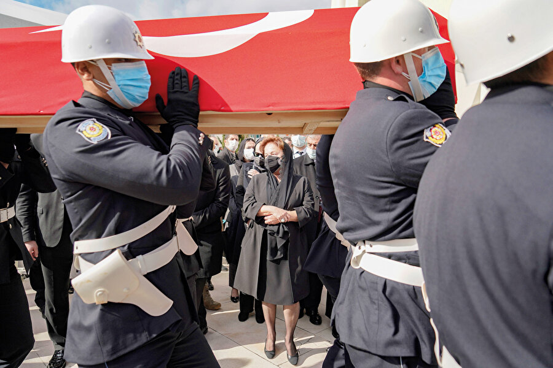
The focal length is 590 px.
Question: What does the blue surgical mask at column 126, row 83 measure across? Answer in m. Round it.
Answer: 0.2

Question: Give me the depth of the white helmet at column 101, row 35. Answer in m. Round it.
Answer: 1.8

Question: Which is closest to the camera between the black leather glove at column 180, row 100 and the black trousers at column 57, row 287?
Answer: black leather glove

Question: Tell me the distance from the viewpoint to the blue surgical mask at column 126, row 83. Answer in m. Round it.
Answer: 1.8

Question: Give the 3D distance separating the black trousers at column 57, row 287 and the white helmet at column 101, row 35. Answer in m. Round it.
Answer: 1.8

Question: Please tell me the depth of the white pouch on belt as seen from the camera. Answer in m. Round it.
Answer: 1.7

